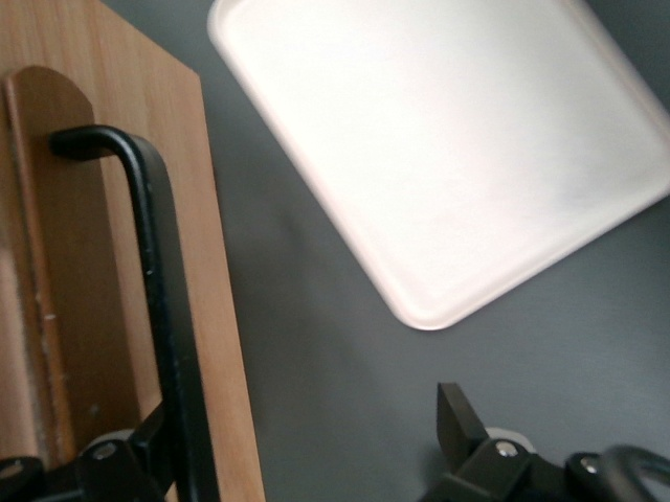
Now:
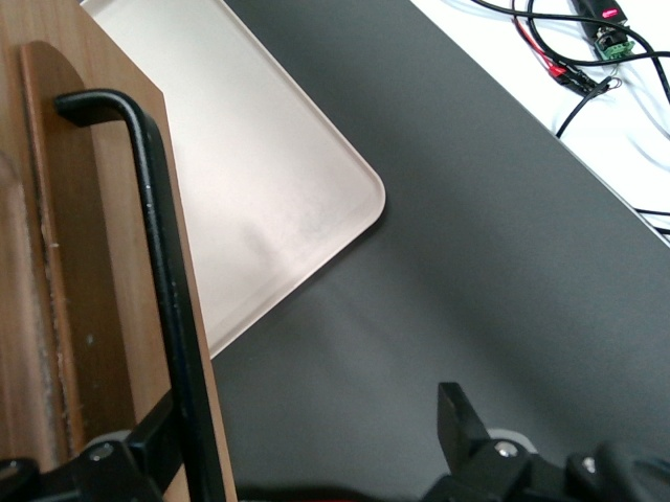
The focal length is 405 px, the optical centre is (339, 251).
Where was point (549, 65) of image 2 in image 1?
out of view
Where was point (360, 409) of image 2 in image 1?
[606, 400]
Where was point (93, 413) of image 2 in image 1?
moved
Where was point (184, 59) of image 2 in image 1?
out of view
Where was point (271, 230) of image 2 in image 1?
[526, 192]
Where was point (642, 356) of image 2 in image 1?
out of view
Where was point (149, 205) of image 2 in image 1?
moved
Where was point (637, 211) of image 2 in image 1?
out of view
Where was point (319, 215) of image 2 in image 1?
[588, 179]
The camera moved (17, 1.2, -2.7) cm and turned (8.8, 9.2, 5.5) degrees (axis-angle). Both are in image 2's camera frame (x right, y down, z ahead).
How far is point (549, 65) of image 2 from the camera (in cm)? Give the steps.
In image 1: out of view, so can't triangulate
Depth ≈ 40.4 cm
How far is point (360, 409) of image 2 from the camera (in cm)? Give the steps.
In image 1: (606, 400)
Lens distortion: small
Without the rotation = (606, 400) rotated by (-8.8, -9.2, -5.5) degrees = (549, 434)
Shift in x = 549 - 360 = 189 px
Pixels from centre = 549 - 339 = 210 px
Depth = (focal length × move right - pixels from centre × move ahead) / shift = (405 × 17 - 210 × (-2.7)) / 189 = (6885 - (-567)) / 189 = 7452 / 189 = 39.4 cm
